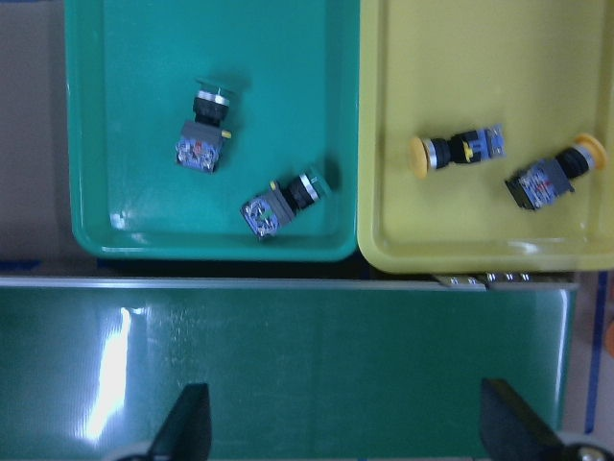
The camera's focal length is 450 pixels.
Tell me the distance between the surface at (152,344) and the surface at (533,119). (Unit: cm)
38.7 centimetres
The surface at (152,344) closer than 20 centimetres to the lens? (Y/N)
N
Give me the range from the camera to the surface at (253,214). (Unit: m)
0.385 metres
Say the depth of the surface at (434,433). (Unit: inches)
14.7 inches
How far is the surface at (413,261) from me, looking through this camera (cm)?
39.3 centimetres
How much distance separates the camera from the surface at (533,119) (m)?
0.411 metres
